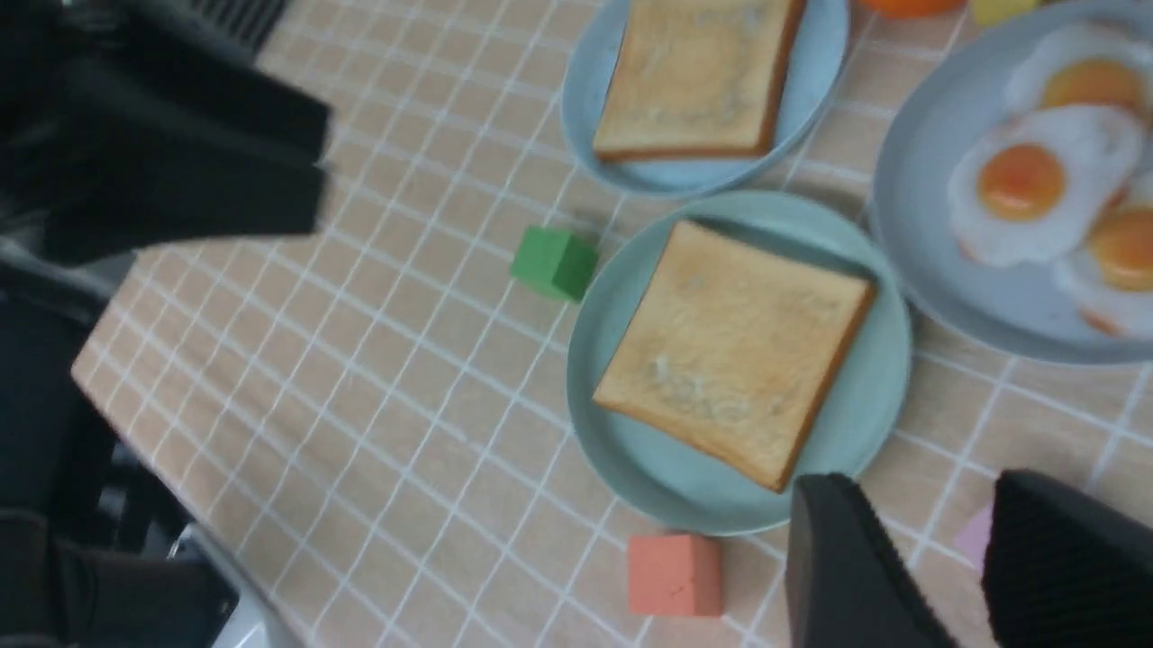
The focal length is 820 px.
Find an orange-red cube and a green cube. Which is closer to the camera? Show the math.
Orange-red cube: pixel (674, 561), depth ≈ 38.5 cm
Green cube: pixel (554, 264), depth ≈ 48.2 cm
Comparison: 38.5 < 48.2
Closer to the camera: orange-red cube
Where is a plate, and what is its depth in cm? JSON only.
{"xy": [670, 480], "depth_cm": 43.5}
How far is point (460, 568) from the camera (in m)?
0.483
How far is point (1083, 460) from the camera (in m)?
0.347
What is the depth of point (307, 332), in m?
0.622
